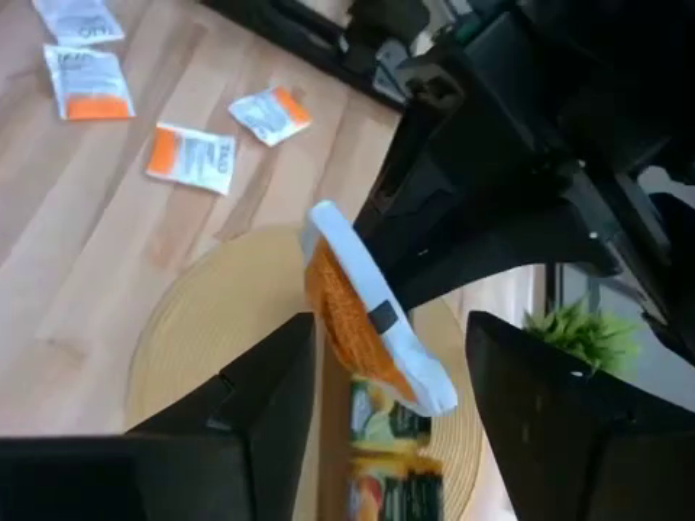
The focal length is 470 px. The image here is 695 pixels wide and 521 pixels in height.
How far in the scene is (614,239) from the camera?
0.423ft

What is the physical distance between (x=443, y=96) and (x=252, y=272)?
1.247ft

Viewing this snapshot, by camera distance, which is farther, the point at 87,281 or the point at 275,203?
the point at 275,203

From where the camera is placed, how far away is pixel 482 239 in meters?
0.129

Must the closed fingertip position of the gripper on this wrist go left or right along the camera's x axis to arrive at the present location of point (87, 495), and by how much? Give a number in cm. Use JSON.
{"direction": "left", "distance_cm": 3.3}

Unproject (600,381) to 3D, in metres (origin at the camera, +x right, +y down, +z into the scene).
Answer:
(0.040, 0.019, 0.073)

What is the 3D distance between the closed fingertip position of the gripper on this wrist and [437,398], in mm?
28

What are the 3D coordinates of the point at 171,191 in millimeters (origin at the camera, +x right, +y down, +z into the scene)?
(-173, -68, 468)

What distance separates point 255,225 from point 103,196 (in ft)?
0.470

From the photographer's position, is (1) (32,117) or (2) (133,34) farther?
(2) (133,34)

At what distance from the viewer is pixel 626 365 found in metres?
0.461

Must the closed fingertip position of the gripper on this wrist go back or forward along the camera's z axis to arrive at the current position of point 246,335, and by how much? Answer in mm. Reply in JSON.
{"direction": "forward", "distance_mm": 341}

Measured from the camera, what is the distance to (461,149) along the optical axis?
0.381 feet

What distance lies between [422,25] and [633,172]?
477 millimetres

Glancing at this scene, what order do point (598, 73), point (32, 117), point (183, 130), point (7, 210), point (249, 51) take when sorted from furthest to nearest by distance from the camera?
point (249, 51), point (183, 130), point (32, 117), point (7, 210), point (598, 73)

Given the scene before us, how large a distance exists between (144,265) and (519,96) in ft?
1.297

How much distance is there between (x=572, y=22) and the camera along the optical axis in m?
0.102

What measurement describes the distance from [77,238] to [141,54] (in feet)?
0.726

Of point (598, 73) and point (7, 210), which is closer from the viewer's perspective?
point (598, 73)

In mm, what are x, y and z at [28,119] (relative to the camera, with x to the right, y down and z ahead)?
(-292, -129, 432)

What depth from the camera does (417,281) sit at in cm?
13.5

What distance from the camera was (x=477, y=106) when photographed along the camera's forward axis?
0.109 metres

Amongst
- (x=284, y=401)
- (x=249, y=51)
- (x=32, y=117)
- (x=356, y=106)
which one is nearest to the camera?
(x=284, y=401)

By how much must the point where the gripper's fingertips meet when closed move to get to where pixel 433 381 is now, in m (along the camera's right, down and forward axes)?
(0.010, 0.014, 0.015)

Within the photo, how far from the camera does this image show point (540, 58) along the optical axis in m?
0.109

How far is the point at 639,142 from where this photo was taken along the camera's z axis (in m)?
0.110

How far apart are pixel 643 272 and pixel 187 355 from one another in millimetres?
372
